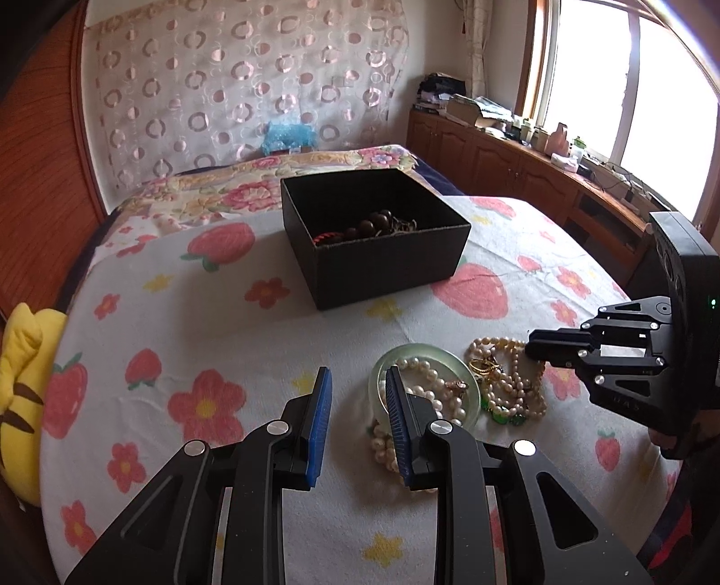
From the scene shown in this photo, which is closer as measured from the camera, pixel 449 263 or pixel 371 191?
pixel 449 263

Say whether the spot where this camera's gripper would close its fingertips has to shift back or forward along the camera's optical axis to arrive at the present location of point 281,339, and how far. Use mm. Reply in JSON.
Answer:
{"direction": "forward", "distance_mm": 54}

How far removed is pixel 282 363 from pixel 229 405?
0.044 meters

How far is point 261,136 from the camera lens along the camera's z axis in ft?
5.330

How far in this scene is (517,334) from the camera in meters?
0.201

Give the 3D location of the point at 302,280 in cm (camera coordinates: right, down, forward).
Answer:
(-4.8, -2.1, 22.5)

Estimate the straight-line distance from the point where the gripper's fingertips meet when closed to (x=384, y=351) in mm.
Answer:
56

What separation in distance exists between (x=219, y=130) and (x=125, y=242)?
1.329 meters

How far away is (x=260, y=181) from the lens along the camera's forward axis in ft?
3.414

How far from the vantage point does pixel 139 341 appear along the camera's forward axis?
0.167 metres

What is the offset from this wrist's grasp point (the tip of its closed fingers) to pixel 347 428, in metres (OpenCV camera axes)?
(-0.007, 0.034, 0.015)

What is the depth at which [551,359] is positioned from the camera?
16.2cm

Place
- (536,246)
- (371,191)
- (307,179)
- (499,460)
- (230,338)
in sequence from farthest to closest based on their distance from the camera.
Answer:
(536,246) → (371,191) → (307,179) → (230,338) → (499,460)

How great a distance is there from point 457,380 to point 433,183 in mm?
1133

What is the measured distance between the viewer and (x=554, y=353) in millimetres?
161

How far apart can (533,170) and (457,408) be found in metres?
1.463

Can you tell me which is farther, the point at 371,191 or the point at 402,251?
the point at 371,191

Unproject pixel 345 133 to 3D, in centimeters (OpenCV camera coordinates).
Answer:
(-10.5, -130.1, 180.1)

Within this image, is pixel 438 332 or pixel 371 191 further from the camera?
pixel 371 191

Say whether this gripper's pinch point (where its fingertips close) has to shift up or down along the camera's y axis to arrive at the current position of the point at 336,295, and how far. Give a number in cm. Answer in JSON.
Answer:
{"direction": "up", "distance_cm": 4.2}

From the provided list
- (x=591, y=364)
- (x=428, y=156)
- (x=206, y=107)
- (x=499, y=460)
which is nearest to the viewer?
(x=499, y=460)

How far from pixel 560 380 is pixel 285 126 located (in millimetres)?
2096

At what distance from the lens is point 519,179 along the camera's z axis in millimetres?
1196

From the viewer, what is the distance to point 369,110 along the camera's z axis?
5.590ft

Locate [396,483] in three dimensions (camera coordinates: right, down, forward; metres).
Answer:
(0.020, 0.094, 0.125)

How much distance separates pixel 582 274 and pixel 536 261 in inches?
3.26

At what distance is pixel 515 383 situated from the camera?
165 mm
